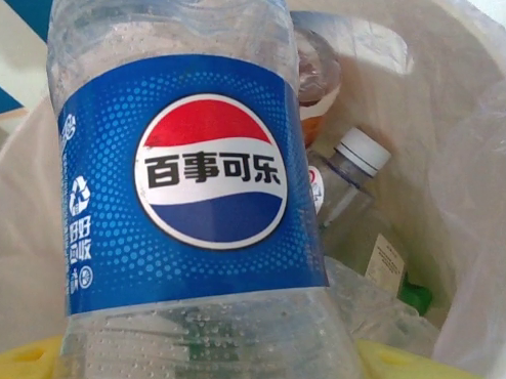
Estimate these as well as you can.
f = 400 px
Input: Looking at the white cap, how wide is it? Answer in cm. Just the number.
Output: 1.8
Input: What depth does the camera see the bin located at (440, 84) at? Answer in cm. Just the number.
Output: 17.1
